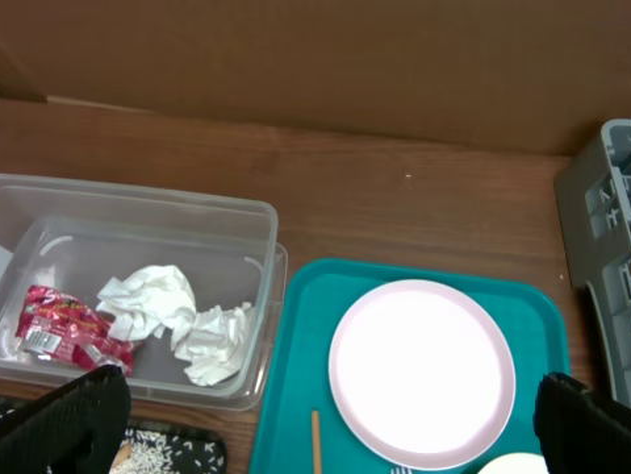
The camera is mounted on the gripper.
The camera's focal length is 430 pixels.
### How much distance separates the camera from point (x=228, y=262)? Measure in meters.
0.509 meters.

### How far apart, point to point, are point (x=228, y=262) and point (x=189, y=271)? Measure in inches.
1.8 inches.

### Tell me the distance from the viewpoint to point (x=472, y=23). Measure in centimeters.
43.2 centimeters.

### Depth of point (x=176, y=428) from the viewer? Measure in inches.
16.8 inches.

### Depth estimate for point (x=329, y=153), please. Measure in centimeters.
58.8 centimeters.

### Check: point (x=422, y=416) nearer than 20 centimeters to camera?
No.

